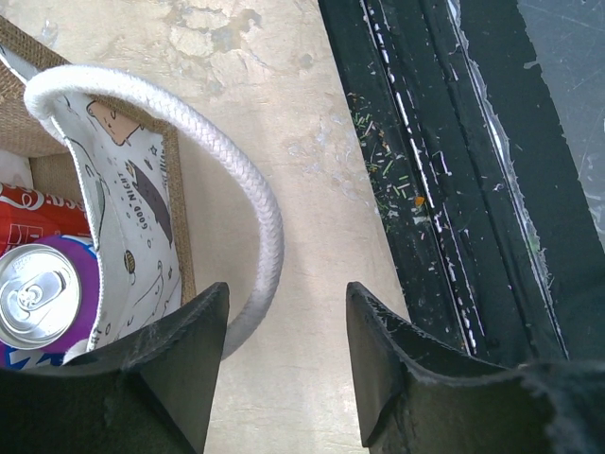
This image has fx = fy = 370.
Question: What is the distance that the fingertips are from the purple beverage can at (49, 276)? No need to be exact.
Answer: 5 inches

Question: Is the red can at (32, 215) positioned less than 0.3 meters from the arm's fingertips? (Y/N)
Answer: Y

